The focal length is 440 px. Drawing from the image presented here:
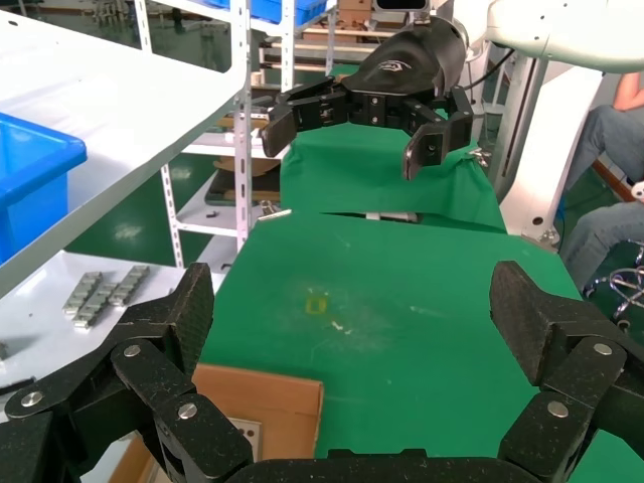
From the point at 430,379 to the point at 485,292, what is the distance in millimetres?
229

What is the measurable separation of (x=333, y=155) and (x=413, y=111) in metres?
1.03

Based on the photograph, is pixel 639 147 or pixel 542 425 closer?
pixel 542 425

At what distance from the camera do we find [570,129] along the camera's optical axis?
167.7 cm

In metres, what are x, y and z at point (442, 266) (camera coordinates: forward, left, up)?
(0.793, -0.218, -0.045)

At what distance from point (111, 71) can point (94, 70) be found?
0.94 inches

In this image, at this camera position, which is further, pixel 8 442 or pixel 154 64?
pixel 154 64

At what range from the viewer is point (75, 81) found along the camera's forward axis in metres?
0.62

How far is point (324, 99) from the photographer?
0.35m

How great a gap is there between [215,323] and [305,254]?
0.742 feet

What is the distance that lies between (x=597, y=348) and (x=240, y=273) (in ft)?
2.22

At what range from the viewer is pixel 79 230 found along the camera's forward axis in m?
0.36

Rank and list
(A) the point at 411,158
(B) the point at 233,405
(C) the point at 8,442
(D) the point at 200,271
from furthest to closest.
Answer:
(B) the point at 233,405
(A) the point at 411,158
(D) the point at 200,271
(C) the point at 8,442

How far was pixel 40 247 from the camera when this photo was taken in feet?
1.06

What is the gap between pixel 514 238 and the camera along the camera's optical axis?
880 mm

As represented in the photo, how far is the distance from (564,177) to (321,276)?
1507 millimetres

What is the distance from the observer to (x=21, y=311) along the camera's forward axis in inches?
31.95

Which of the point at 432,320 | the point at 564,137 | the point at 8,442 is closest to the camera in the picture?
the point at 8,442

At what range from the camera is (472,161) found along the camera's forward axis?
1.32 meters

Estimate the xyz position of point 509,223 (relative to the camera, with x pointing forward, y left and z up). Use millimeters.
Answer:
(1950, -836, 78)

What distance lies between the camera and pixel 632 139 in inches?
69.84

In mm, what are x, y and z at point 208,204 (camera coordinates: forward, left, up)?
(1858, 480, 155)

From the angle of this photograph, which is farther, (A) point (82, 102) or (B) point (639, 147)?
(B) point (639, 147)
